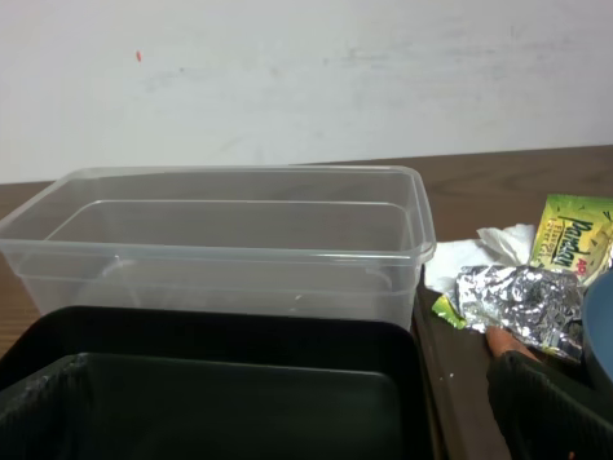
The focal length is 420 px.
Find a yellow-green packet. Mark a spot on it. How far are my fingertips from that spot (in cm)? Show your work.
Where the fingertips would meet: pixel (287, 376), depth ≈ 9.5 cm
Yellow-green packet: pixel (582, 220), depth ≈ 31.6 cm
Forward = object depth - fingertip depth = 31.6 - 9.5 = 22.1 cm
Right of the fingertips ≈ 22.2 cm
Down from the fingertips ≈ -4.0 cm
Straight-line distance = sqrt(forward^2 + right^2 + down^2) = sqrt(22.1^2 + 22.2^2 + (-4.0)^2) = 31.6 cm
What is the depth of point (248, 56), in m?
0.546
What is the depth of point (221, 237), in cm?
41.3
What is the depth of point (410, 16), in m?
0.518
